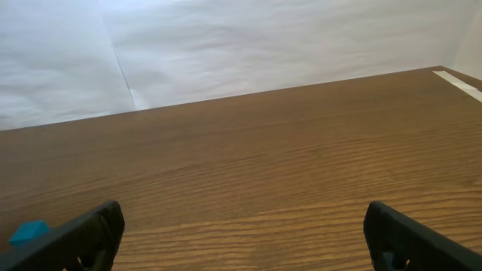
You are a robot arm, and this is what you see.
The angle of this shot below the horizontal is 32°.
